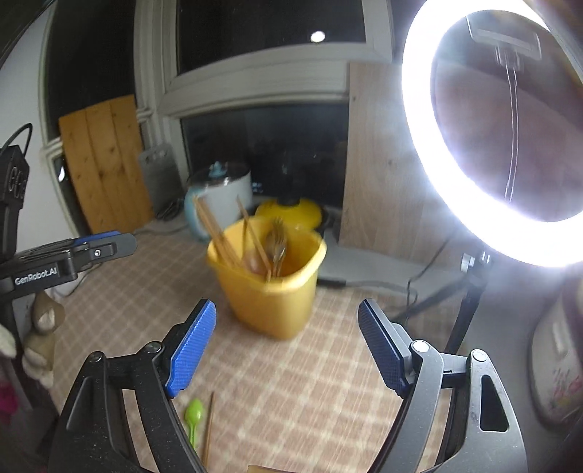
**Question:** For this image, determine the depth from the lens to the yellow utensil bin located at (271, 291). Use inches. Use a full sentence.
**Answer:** In camera coordinates, the yellow utensil bin located at (271, 291) has a depth of 9.0 in.

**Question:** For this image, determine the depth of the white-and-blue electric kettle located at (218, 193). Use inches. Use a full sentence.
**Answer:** In camera coordinates, the white-and-blue electric kettle located at (218, 193) has a depth of 19.3 in.

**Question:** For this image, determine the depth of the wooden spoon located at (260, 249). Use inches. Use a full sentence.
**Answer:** In camera coordinates, the wooden spoon located at (260, 249) has a depth of 13.0 in.

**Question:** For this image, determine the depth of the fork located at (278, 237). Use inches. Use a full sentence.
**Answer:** In camera coordinates, the fork located at (278, 237) has a depth of 13.0 in.

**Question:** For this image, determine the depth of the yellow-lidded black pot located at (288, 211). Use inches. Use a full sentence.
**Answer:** In camera coordinates, the yellow-lidded black pot located at (288, 211) has a depth of 17.5 in.

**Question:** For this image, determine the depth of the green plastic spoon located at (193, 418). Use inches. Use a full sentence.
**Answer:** In camera coordinates, the green plastic spoon located at (193, 418) has a depth of 8.0 in.

